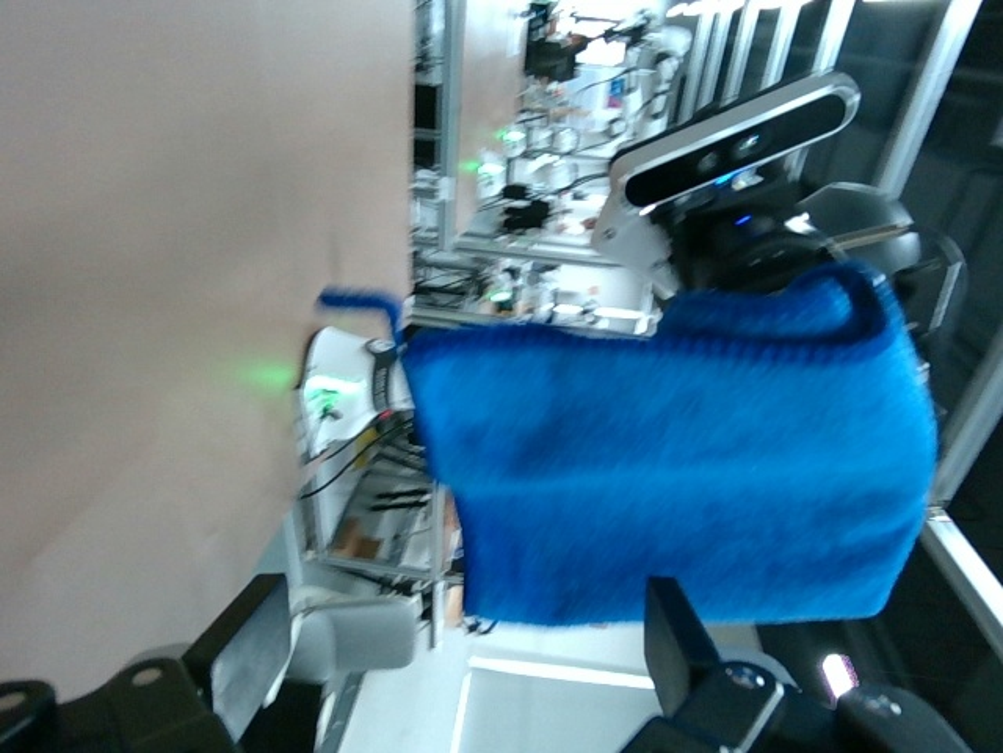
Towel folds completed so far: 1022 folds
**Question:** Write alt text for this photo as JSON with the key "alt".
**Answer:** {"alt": "A blue cloth held up in front of robotic equipment, with dark gripper fingers at the bottom edge"}

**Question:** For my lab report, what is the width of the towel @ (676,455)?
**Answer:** 10.2 cm

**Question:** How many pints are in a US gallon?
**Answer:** There are 8 US pints in a US gallon.

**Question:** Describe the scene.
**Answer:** A bright blue cloth hangs in front of the camera, with a robot-mounted camera device behind it and dark gripper fingers at the bottom edge. A plain pale surface fills the left side. The background shows metal framing, cables and other equipment, and the view appears turned on its side.

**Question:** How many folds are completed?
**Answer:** 1022 folds

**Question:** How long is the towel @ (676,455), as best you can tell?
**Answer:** 15.9 cm

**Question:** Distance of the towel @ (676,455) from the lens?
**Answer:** 19.8 cm

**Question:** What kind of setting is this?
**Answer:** A robotics lab or workshop

